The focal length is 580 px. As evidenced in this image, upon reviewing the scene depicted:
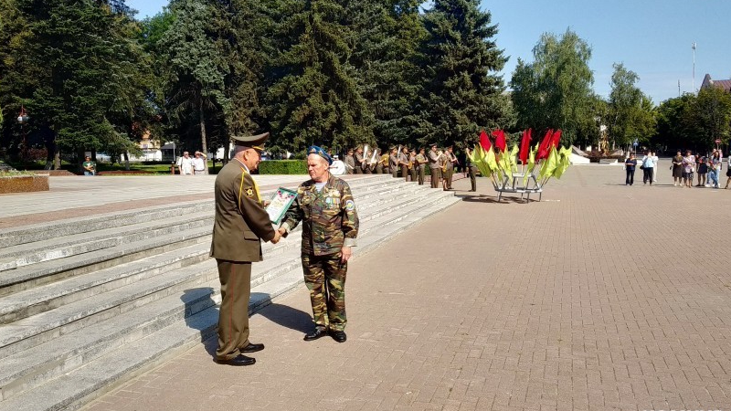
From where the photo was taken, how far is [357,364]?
5.10 m

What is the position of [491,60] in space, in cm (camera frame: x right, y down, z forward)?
(848, -977, 3913)

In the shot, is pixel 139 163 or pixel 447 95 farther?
pixel 139 163

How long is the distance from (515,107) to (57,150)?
42681mm

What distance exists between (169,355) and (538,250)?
7.57m

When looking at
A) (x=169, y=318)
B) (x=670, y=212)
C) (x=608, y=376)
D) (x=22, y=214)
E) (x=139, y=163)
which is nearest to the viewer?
(x=608, y=376)

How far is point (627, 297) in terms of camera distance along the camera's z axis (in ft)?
24.3

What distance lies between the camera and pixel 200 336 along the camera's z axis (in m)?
5.75

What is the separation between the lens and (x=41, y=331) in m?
4.86

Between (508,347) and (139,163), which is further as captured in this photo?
(139,163)

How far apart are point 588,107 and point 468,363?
61033 millimetres

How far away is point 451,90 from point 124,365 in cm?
3615

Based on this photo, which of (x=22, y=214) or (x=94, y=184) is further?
(x=94, y=184)

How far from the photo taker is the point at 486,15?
39.0 m

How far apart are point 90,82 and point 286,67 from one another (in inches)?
492

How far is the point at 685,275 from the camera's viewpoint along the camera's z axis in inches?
339

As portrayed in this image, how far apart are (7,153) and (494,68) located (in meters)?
36.6

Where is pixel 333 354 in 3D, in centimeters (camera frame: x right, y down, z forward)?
(-29, 139, 538)

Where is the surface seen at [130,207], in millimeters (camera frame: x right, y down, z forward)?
(-4058, 40, 10054)

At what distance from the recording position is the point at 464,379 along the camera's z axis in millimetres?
4728

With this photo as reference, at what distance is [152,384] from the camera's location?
15.5 ft

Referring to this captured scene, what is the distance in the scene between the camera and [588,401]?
4.28 m

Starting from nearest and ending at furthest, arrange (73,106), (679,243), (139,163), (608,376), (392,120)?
(608,376) → (679,243) → (73,106) → (392,120) → (139,163)
